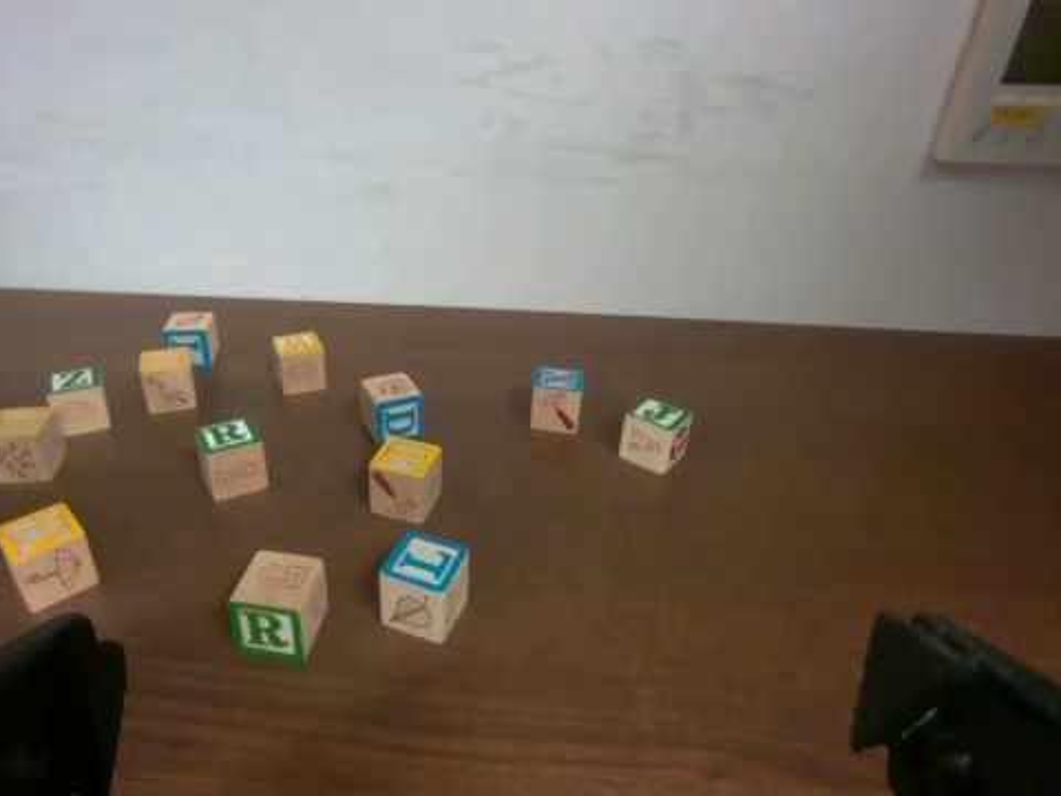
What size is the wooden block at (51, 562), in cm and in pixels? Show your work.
Real size ≈ 4.1 cm
Endpoints: (31, 513), (65, 597)
Apparent size = √((65 − 31)² + (597 − 513)²) = 91 px
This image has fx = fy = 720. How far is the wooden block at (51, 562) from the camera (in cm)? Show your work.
Depth = focal length × real size ÷ apparent size = 720 × 4.1 ÷ 91 = 32.4 cm
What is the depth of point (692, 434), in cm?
46.0
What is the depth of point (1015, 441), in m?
0.465
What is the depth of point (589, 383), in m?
0.516
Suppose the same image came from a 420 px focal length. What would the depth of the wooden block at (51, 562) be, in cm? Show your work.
Depth = focal length × real size ÷ apparent size = 420 × 4.1 ÷ 91 = 18.9 cm
